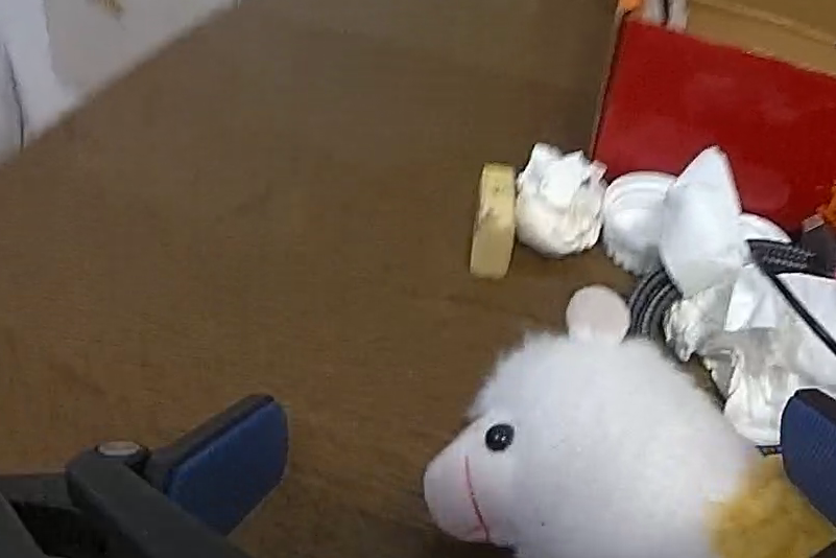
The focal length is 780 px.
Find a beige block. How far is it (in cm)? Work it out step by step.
Pixel: (496, 218)
Opposite edges: (489, 278), (501, 164)
Apparent size = sqrt((501 - 489)^2 + (278 - 164)^2) = 115 px
Physical size: about 3.7 cm
Distance = focal length * physical size / apparent size = 780 * 3.7 / 115 = 25.1 cm
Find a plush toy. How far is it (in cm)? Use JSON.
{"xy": [595, 503], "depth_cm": 13.8}
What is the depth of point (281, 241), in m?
0.245
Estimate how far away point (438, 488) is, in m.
0.157
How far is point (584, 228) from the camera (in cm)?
25.4
